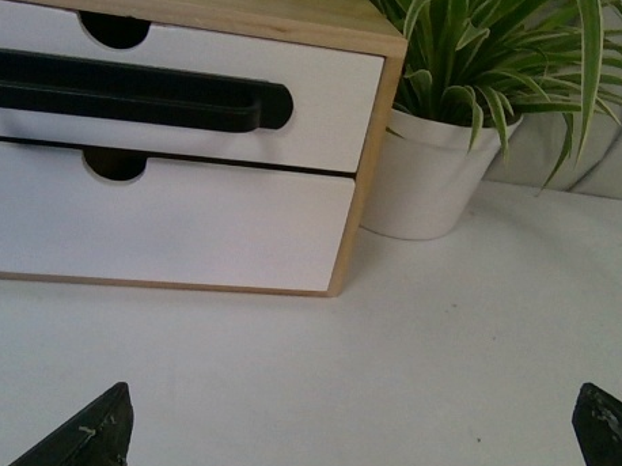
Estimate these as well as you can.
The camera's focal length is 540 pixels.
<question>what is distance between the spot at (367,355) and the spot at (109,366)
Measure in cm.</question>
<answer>Estimated: 18.5 cm.</answer>
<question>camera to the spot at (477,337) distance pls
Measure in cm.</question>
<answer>That's 44.7 cm.</answer>
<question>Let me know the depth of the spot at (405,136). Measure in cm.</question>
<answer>Close to 47.1 cm.</answer>
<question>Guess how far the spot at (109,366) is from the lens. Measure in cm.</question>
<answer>Somewhere near 34.8 cm.</answer>
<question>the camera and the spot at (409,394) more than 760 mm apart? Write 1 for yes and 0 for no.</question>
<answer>0</answer>
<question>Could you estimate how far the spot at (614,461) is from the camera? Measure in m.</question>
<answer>About 0.086 m from the camera.</answer>
